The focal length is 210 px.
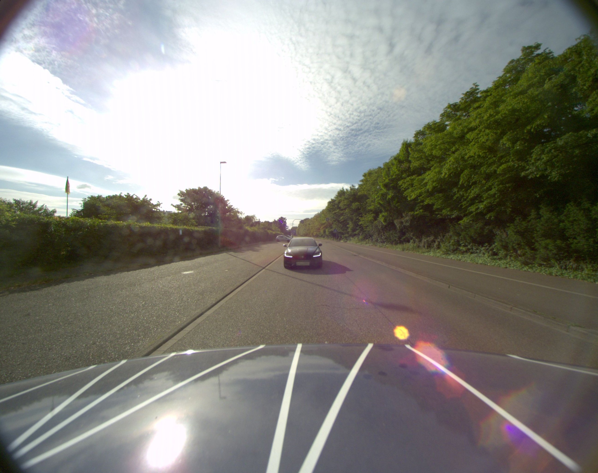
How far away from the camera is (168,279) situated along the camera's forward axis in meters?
7.61

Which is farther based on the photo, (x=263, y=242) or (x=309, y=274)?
(x=263, y=242)

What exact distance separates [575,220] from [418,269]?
5.37 m

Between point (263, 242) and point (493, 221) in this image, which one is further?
point (263, 242)

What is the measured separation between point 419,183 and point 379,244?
34.7 ft

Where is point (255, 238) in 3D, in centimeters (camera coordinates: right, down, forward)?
(-772, -7, 3616)

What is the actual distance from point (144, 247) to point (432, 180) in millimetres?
18412

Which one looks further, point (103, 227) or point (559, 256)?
point (103, 227)

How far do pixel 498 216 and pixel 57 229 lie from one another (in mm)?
21155

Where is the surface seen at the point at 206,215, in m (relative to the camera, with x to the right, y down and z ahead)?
(-15.76, -3.92, 35.16)

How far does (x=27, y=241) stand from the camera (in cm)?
684

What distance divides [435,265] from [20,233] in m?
16.7

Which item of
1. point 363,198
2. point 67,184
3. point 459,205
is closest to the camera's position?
point 459,205

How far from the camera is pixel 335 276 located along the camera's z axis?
327 inches

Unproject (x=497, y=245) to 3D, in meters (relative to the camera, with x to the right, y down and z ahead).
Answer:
(9.82, 0.32, 10.45)

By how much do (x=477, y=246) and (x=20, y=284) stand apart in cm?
1968

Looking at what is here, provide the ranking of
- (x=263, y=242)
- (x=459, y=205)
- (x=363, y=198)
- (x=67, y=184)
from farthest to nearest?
(x=363, y=198), (x=263, y=242), (x=67, y=184), (x=459, y=205)

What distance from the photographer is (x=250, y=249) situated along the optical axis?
23024 millimetres

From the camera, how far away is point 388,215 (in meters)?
23.4

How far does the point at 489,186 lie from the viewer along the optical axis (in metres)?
10.9

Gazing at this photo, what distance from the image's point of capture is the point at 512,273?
8.27m

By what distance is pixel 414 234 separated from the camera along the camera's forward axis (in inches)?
779

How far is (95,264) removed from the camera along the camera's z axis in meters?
9.06
